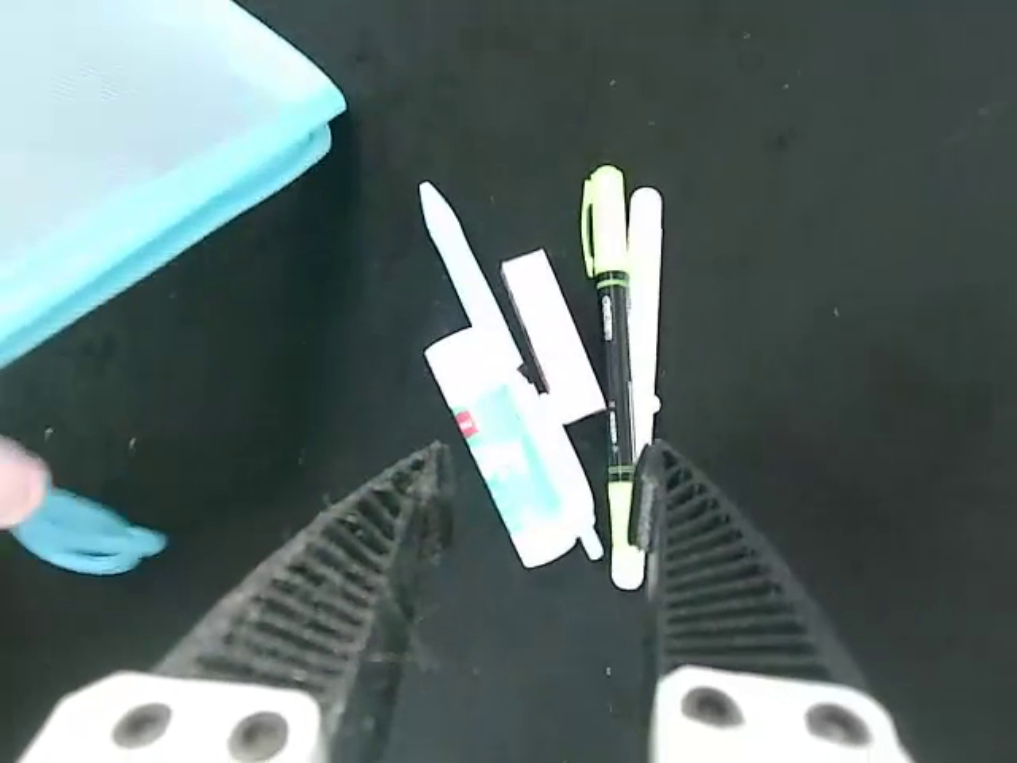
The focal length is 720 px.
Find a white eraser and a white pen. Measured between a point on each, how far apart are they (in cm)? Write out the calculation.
White eraser: pixel (550, 334), depth: about 26.7 cm
White pen: pixel (455, 263), depth: about 27.0 cm
Offset across the image: about 4.5 cm
Depth offset = 27.0 - 26.7 = 0.3 cm
Distance = sqrt(offset across the image^2 + depth offset^2) = sqrt(4.5^2 + 0.3^2) = 4.5 cm
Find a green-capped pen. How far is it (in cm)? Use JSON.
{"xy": [614, 350], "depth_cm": 26.5}
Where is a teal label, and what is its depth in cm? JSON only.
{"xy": [506, 452], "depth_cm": 25.9}
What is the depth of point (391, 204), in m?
0.270
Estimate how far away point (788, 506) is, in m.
0.277
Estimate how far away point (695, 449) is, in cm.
27.4
